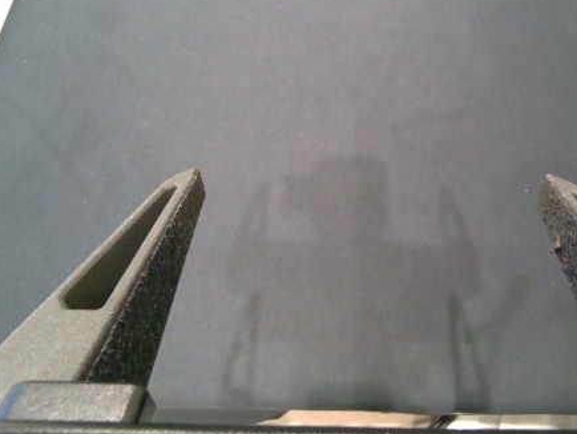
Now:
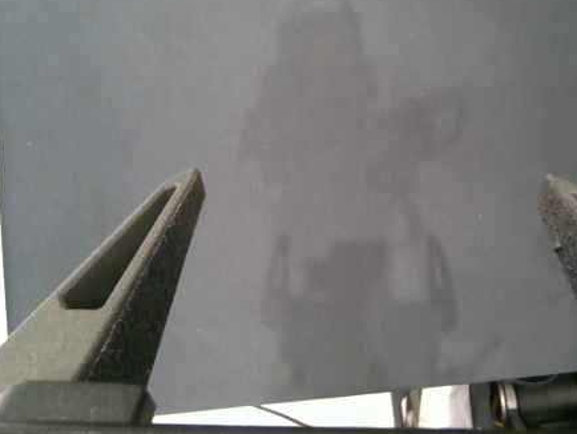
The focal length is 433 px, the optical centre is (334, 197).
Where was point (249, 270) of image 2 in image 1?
[224, 211]
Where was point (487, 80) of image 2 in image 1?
[528, 54]
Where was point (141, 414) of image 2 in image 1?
on the gripper
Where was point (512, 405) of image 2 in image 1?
out of view
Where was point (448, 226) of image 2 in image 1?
[479, 195]
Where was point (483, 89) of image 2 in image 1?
[524, 61]
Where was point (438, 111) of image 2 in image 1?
[473, 74]
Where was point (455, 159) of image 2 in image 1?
[490, 123]
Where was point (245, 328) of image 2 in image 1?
[201, 281]
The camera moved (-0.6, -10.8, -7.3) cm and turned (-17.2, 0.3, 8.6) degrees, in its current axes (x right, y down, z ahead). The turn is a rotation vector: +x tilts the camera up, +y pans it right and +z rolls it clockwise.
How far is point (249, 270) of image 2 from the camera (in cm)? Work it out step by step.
Same point in image 1: (224, 211)
Lens distortion: small
Corrected for the turn = (224, 211) rotated by (17.2, -0.3, -8.6) degrees = (212, 96)
Disparity in y = 96 - 270 = -174 px
Pixels from centre = 96 - 197 = -101 px
Depth = (focal length * move down - pixels from centre * move ahead) / disparity = (433 * (-10.8) - (-101) * (-7.3)) / (-174) = (-4676.4 - 737.3) / (-174) = -5413.7 / (-174) = 31.1 cm
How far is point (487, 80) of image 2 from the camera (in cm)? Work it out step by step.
Same point in image 1: (528, 54)
Lens distortion: small
Corrected for the turn = (528, 54) rotated by (17.2, -0.3, -8.6) degrees = (521, -145)
Disparity in y = -145 - 80 = -225 px
Pixels from centre = -145 - 197 = -342 px
Depth = (focal length * move down - pixels from centre * move ahead) / disparity = (433 * (-10.8) - (-342) * (-7.3)) / (-225) = (-4676.4 - 2496.6) / (-225) = -7173 / (-225) = 31.9 cm
